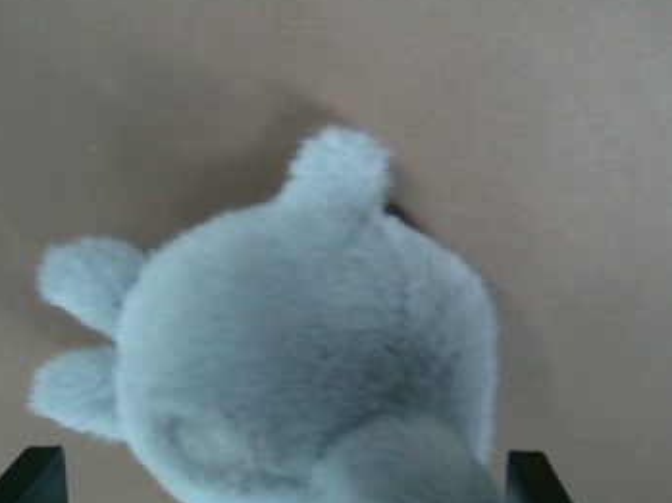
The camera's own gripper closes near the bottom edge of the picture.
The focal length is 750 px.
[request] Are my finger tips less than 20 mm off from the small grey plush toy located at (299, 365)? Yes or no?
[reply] no
